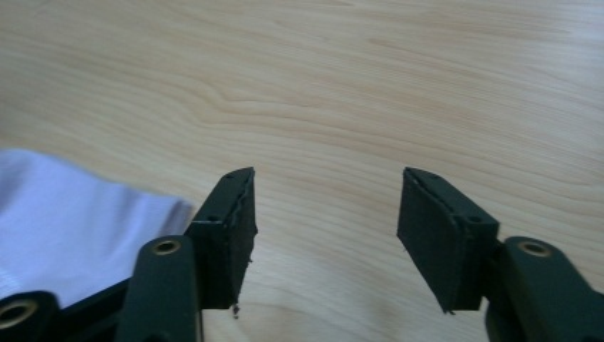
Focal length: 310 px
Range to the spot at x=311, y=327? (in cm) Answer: The camera is 12.7 centimeters from the spot at x=311, y=327.
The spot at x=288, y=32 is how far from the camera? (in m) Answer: 0.270 meters or so.
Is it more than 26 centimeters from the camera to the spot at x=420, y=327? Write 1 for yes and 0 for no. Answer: 0
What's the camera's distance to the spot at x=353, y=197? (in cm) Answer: Around 16.3 centimeters.
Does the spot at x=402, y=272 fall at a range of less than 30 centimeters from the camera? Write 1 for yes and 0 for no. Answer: 1
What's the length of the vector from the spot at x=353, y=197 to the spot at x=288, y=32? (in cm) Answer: Roughly 17.7 centimeters.
